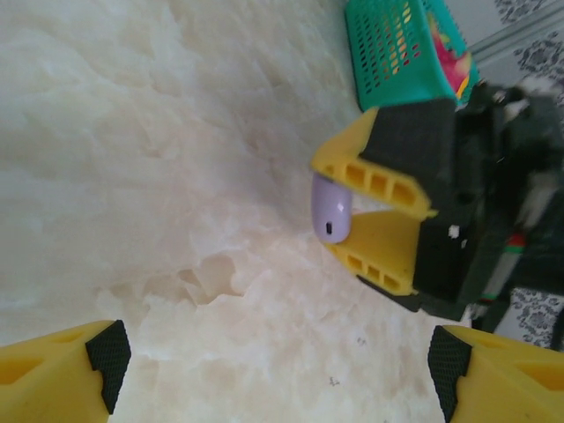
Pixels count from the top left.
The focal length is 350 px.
The depth of the basket near (401,48) is 39.3 cm.
Point (309,251) sits deeper in the scene than point (119,124), by 9.5 cm.
Point (69,117) sits 16.3 cm from the camera.
